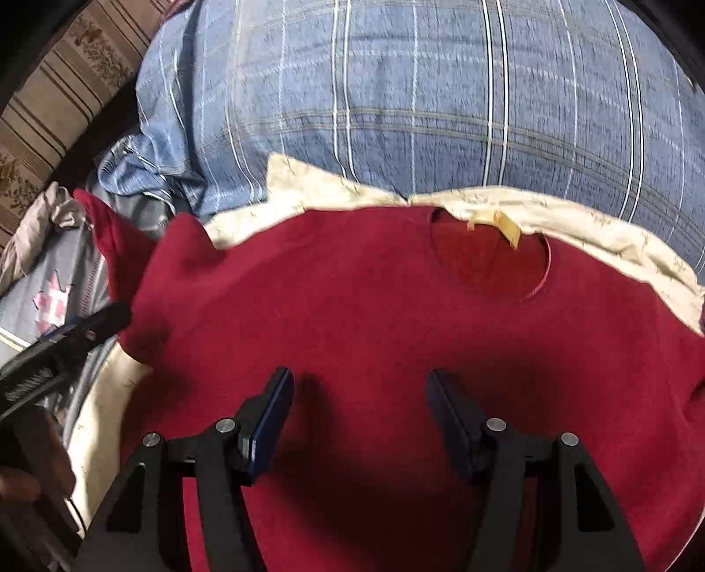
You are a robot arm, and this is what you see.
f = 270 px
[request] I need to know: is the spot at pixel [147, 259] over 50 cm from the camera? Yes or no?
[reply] no
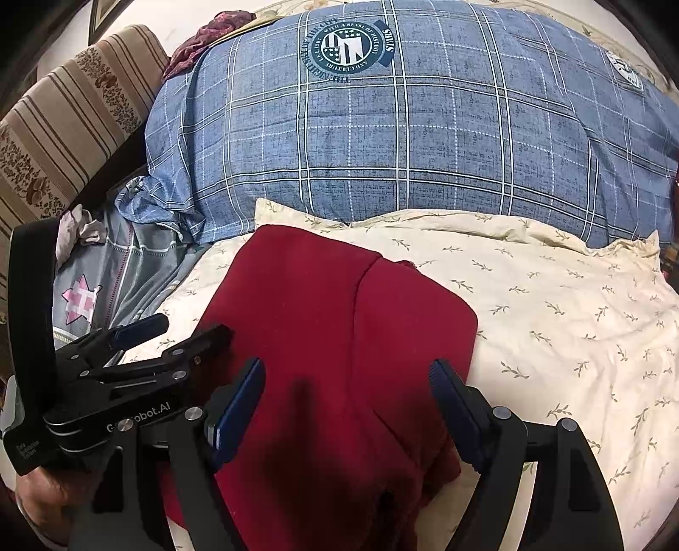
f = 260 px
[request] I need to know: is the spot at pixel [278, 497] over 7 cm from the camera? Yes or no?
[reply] yes
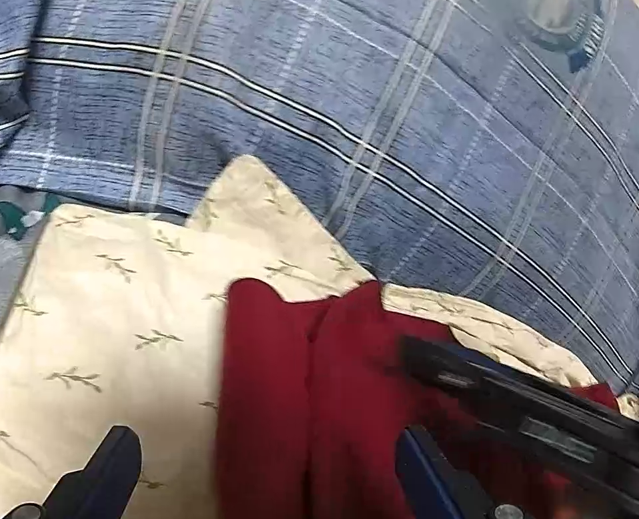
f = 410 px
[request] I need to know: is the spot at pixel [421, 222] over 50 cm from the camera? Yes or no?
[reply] no
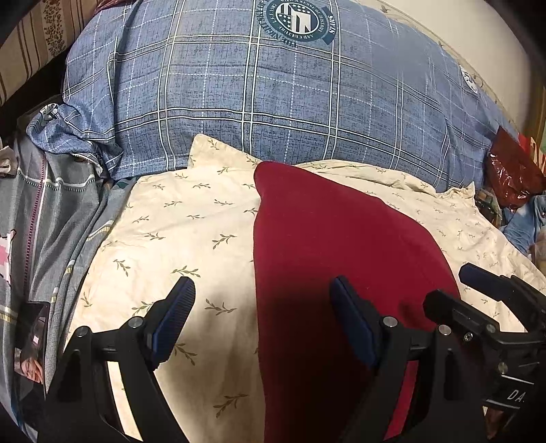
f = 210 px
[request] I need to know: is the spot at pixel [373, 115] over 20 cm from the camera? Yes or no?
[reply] yes
